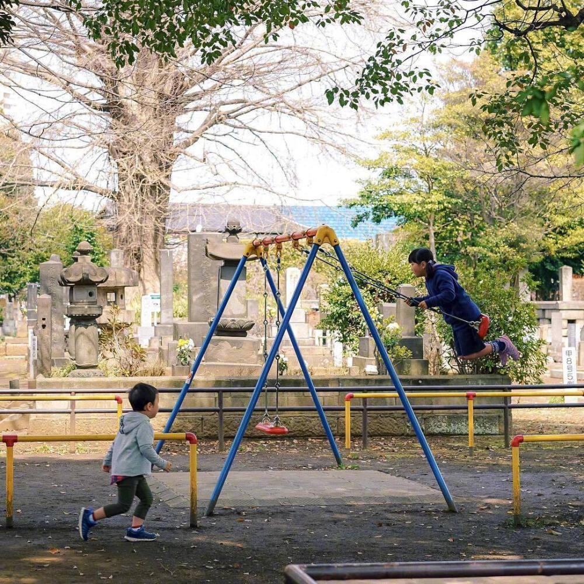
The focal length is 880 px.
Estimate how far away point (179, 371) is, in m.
15.094
